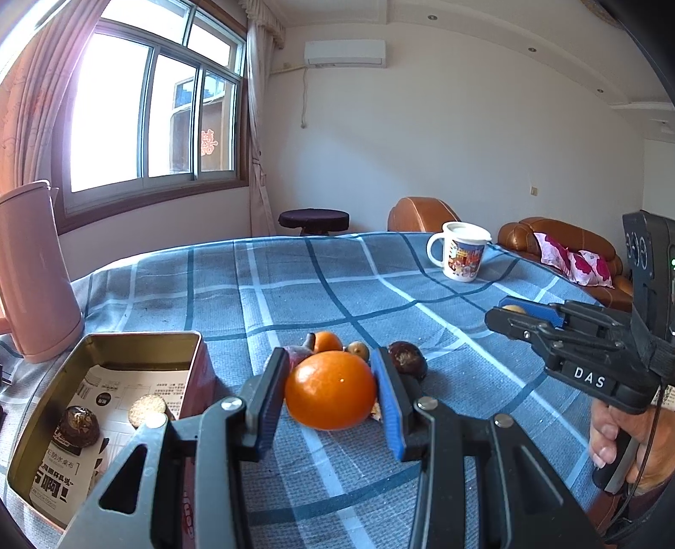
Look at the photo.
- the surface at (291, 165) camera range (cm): 242
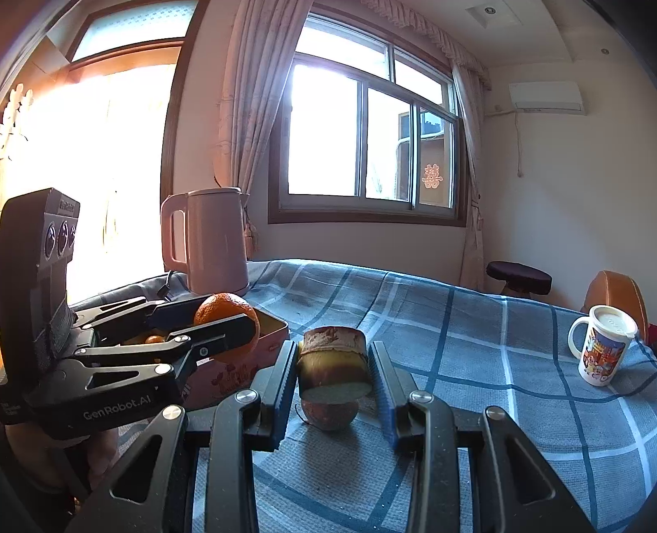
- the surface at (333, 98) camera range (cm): 136
